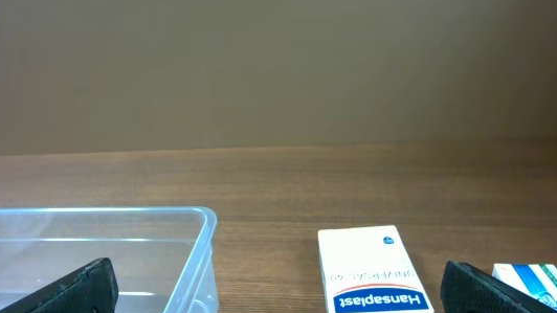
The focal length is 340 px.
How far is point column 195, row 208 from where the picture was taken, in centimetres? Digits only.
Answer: 28
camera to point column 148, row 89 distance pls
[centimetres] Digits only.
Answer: 61
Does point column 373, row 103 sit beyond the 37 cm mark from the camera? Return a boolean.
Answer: True
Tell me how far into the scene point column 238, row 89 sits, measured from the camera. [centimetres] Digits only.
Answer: 60
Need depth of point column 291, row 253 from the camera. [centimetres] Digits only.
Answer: 38
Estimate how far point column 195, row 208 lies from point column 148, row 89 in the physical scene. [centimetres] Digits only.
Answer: 40
